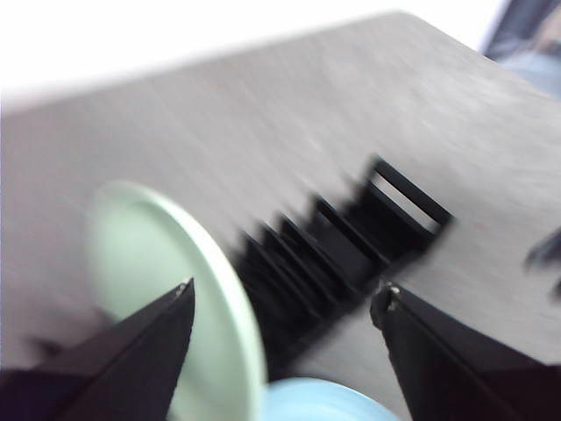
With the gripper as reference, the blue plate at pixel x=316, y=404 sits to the right.
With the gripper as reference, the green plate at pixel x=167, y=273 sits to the left.
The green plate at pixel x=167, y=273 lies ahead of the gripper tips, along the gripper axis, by 16.5 centimetres.
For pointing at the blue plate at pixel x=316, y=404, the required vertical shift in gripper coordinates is down.
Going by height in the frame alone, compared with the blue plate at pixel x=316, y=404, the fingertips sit higher.
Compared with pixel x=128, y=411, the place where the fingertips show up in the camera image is higher.
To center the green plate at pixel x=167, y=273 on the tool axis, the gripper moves 9.5 centimetres left and 8.6 centimetres down.
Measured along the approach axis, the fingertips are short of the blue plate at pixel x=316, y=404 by 17.2 centimetres.
